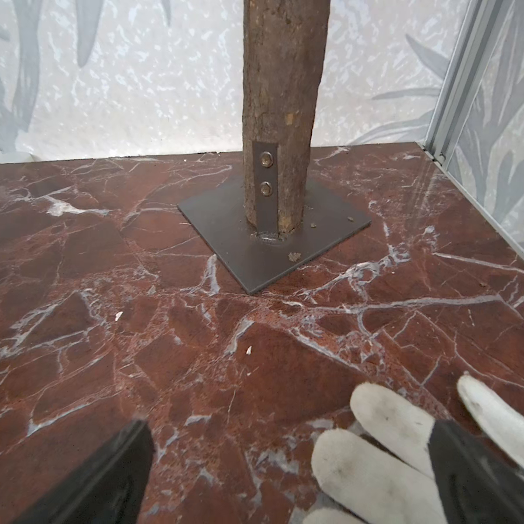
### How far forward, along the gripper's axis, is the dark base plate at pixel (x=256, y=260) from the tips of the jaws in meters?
~0.17m

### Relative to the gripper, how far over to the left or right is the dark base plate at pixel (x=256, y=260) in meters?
Left 0.03m

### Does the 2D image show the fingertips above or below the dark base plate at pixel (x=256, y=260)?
Below

